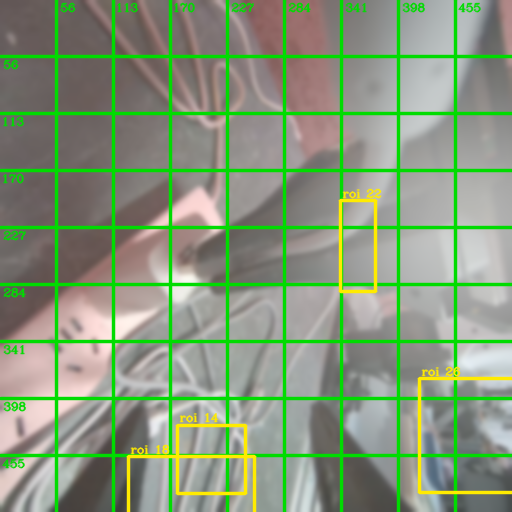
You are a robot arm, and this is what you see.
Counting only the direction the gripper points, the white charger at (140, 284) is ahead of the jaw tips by 45mm.
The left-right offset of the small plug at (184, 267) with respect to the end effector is 20mm to the left.
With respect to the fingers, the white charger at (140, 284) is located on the left.
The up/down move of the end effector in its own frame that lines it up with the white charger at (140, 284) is 20mm up.
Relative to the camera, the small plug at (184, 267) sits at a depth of 130mm.
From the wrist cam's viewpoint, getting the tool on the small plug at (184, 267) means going up.
